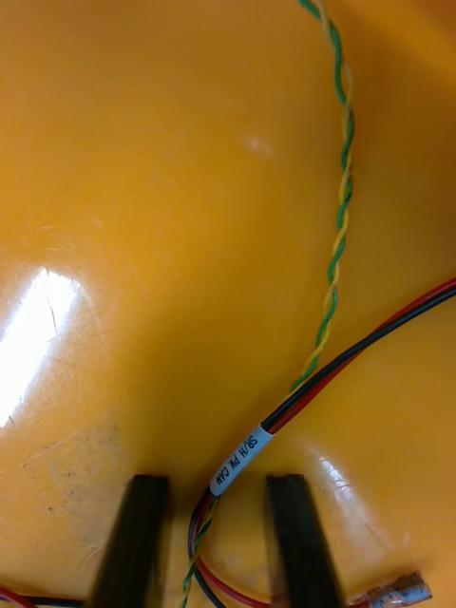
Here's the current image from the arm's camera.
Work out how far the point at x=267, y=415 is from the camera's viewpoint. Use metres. Around 0.093m.
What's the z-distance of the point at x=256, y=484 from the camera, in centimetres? Around 10.0cm.
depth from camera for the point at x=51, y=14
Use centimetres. Around 6.9cm.
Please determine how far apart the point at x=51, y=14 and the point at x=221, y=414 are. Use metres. Around 0.091m.
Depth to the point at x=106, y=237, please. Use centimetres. Around 8.1cm.
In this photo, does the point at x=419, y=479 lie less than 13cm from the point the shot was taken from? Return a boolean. True
